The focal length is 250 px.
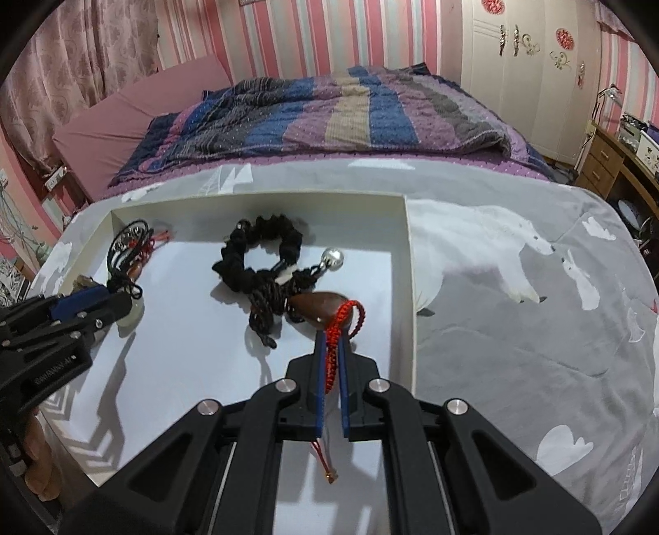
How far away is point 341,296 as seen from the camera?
0.498ft

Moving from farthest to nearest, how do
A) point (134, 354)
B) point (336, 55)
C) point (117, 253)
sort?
1. point (336, 55)
2. point (117, 253)
3. point (134, 354)

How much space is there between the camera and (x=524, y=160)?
697mm

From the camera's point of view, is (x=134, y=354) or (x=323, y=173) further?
(x=323, y=173)

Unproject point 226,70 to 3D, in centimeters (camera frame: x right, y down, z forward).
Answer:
(-111.8, -215.5, 194.1)

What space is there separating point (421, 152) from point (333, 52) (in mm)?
2035

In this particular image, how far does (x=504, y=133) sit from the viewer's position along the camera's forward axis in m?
0.669

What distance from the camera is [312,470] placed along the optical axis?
10.1 centimetres

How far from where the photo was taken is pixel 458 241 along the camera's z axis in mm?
182

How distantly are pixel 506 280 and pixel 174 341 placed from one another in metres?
0.246

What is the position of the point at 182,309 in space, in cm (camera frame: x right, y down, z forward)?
(-11.2, 3.0, 16.7)

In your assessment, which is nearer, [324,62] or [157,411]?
[157,411]

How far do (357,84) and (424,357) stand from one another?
1757 mm

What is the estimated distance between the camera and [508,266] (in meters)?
0.163

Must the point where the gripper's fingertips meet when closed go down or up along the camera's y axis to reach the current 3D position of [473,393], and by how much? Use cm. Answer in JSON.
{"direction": "down", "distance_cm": 3.4}

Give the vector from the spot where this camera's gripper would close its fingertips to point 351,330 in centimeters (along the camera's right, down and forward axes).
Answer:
(1.1, -0.2, 1.5)

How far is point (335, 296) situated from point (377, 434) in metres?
0.094

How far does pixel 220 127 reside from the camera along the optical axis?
1.066 meters

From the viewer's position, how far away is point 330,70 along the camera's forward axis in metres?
1.970

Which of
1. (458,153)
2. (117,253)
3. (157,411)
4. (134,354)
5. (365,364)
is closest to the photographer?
(365,364)

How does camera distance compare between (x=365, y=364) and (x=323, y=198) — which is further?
(x=323, y=198)

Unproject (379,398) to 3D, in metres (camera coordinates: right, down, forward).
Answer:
(0.015, 0.040, 0.070)

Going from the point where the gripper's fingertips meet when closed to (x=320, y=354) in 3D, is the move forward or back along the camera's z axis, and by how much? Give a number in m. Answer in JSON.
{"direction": "back", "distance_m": 0.032}

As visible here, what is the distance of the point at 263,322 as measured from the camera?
0.470 ft

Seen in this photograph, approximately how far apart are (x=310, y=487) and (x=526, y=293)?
19.0 cm

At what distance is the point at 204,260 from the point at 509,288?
24.1 cm

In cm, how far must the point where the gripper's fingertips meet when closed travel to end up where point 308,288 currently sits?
4.5
